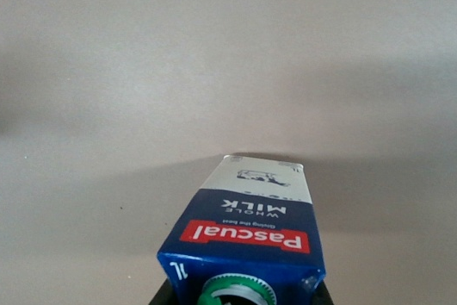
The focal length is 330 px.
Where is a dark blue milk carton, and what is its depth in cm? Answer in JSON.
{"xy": [240, 258], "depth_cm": 13.6}
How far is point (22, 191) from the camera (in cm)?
34.1
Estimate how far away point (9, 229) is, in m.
0.35
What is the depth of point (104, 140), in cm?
32.5
